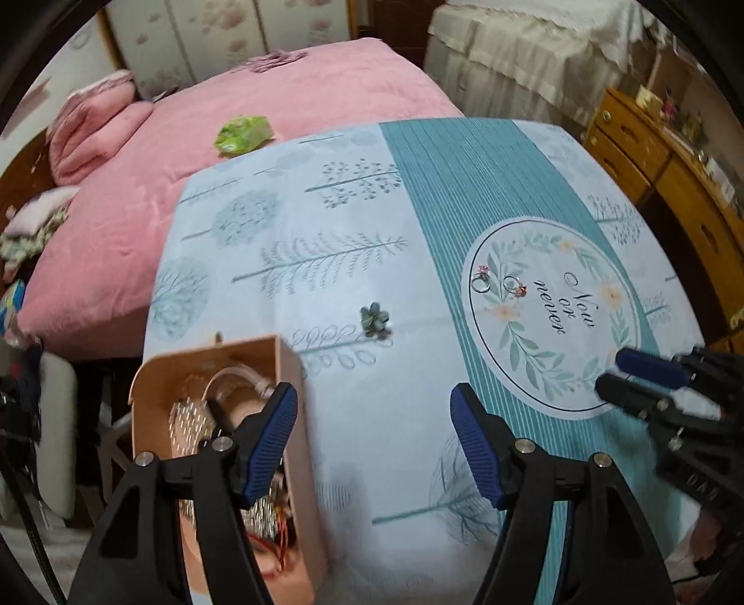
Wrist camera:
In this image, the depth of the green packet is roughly 51.2 cm.
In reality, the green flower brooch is 2.1 cm wide.
